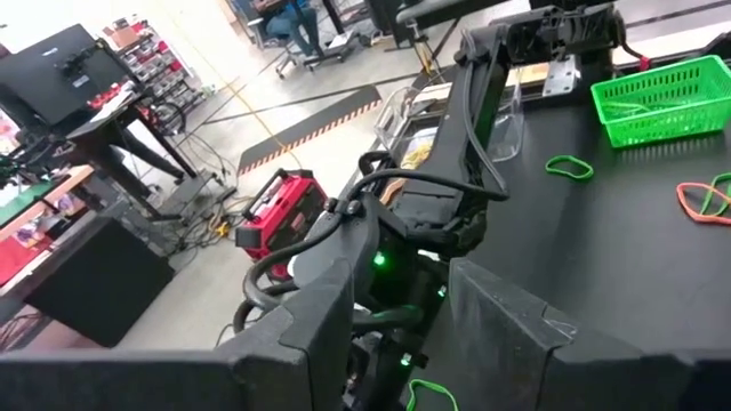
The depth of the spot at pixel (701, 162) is 18 in.
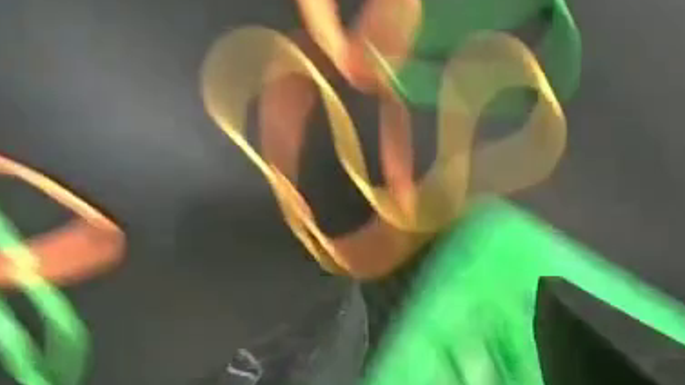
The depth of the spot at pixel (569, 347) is 3 in.
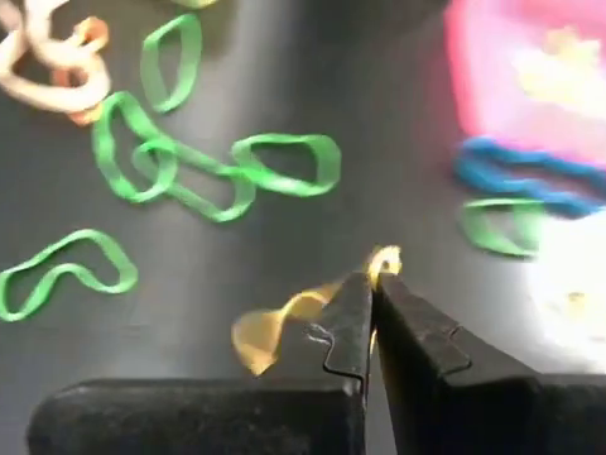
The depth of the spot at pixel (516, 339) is 11 in.
